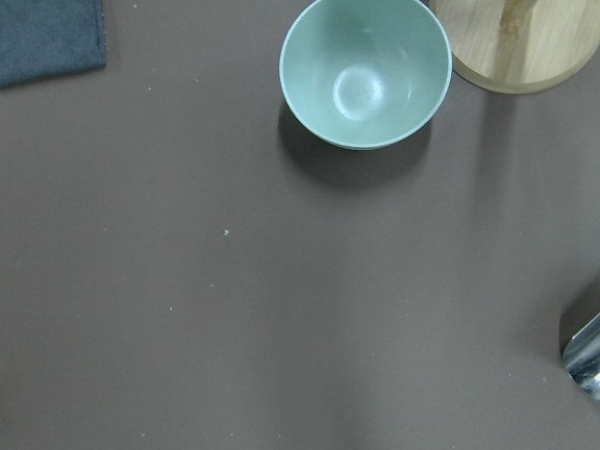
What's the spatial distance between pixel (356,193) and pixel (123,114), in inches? 9.1 in
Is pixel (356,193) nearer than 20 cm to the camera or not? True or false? false
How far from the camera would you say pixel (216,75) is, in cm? 45.1 cm
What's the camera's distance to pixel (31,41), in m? 0.466 m
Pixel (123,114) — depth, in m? 0.457 m
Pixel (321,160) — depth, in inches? 16.9 in
